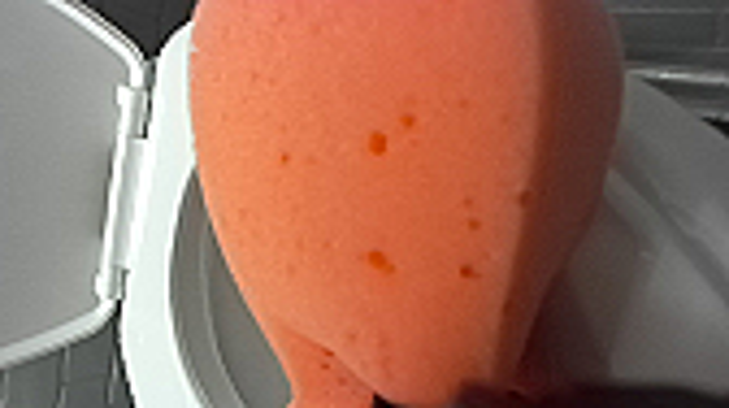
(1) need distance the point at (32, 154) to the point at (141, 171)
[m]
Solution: 0.086
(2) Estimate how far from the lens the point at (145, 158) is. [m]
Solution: 0.350
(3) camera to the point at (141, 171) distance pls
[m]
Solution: 0.352
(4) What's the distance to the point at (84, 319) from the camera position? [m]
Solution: 0.388
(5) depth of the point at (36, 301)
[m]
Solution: 0.366
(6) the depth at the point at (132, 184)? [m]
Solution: 0.352
